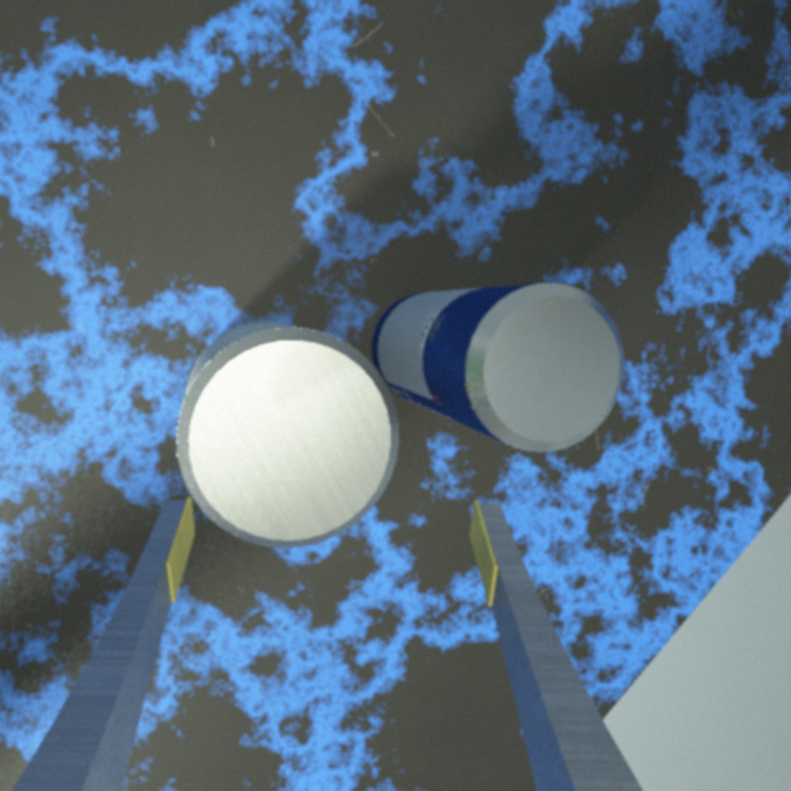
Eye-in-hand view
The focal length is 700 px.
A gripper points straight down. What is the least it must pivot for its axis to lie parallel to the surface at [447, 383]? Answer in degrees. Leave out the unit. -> 0
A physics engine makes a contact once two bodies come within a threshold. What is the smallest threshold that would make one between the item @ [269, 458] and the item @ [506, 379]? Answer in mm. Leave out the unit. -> 18
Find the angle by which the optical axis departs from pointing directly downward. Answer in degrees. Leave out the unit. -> 17
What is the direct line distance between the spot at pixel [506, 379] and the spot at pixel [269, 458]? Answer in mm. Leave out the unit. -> 79
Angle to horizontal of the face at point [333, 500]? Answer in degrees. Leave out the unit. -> 0
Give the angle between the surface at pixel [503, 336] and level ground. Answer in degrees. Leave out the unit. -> 1
